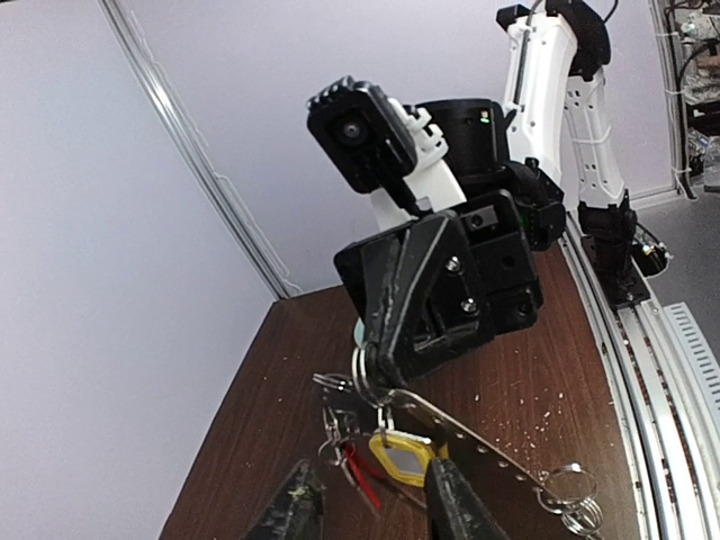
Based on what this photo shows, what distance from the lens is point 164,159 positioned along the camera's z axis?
0.732 m

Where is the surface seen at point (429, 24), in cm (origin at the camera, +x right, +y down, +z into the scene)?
(10.4, -45.9, 56.5)

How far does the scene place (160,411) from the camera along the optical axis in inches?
23.11

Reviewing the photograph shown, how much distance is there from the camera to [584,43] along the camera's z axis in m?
0.301

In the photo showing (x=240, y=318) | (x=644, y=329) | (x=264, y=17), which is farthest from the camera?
(x=240, y=318)

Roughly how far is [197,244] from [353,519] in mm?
641

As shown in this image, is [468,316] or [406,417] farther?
[468,316]

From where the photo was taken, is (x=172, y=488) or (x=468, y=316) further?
(x=172, y=488)

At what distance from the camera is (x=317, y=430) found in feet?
1.859

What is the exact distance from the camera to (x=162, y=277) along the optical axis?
0.671 metres

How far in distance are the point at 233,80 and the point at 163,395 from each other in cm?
64.6

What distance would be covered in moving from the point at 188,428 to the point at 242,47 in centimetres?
76.0

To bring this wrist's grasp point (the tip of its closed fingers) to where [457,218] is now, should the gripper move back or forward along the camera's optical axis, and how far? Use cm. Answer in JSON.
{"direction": "forward", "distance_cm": 8.0}

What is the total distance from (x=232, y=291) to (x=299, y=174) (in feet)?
1.025

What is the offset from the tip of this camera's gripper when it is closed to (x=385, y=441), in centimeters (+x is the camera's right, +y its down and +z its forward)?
(0.4, 0.2, 2.7)

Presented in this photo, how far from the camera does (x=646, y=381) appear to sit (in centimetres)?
38.3

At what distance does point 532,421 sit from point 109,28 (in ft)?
3.656

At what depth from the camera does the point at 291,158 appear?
78.3 cm

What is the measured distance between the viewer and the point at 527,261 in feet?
0.570

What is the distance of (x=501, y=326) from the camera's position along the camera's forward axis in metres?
0.181

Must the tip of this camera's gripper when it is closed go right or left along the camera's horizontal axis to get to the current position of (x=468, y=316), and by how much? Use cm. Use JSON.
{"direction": "right", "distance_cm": 4.4}

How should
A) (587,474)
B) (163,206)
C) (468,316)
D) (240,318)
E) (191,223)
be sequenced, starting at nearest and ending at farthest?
(468,316)
(587,474)
(163,206)
(191,223)
(240,318)

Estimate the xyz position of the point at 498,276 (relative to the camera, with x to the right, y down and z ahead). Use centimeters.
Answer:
(6.3, -0.2, 18.0)

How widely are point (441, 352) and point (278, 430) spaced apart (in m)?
0.538

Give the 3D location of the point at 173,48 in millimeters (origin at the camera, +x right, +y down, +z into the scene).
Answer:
(-436, -513, 652)

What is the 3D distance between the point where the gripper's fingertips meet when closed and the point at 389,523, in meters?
0.388

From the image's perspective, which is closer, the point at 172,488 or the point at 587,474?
the point at 587,474
